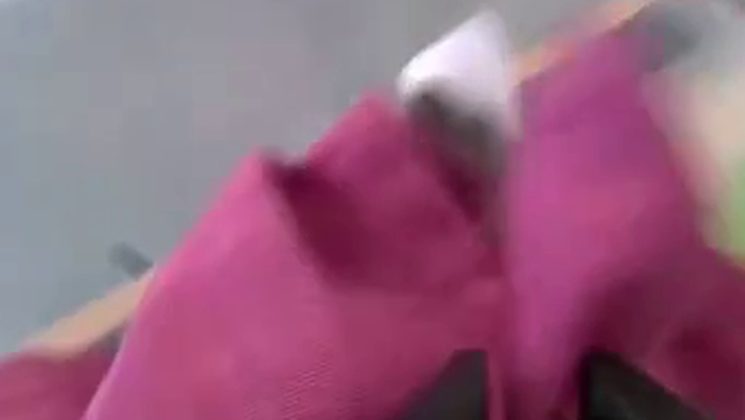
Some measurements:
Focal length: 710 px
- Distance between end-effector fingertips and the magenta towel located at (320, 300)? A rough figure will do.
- About 0.04 m straight-line.
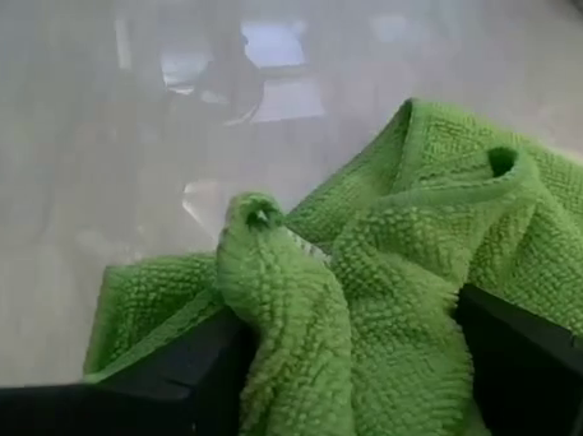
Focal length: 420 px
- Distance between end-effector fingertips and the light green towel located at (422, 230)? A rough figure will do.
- About 0.03 m straight-line.
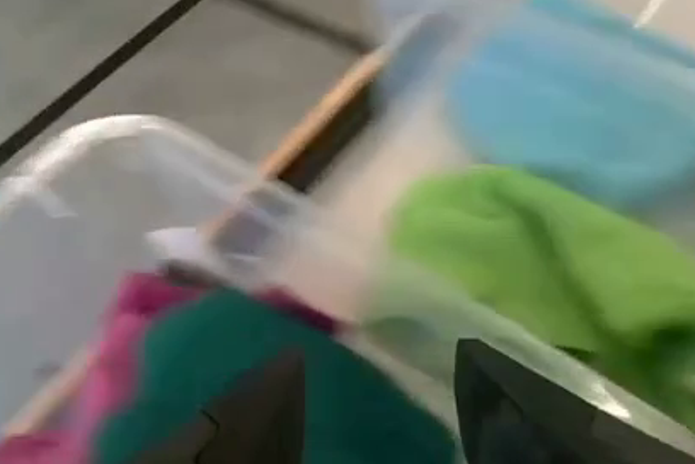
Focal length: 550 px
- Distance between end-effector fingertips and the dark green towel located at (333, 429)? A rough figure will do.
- About 0.06 m straight-line.
